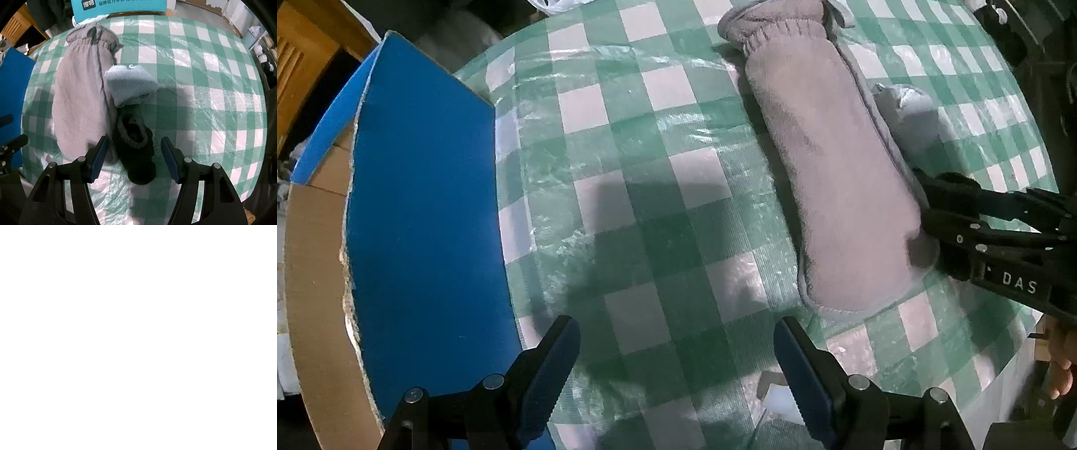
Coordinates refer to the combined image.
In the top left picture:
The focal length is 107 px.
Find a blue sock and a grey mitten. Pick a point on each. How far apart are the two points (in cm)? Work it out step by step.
Blue sock: at (131, 85), depth ≈ 10.7 cm
Grey mitten: at (79, 97), depth ≈ 12.3 cm
Gap across the image ≈ 6.7 cm
Depth gap = 12.3 − 10.7 = 1.6 cm
Total distance = √(gap across the image² + depth gap²) = √(6.7² + 1.6²) = 6.9 cm
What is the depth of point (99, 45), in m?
0.122
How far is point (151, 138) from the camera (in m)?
0.139
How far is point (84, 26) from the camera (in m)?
0.104
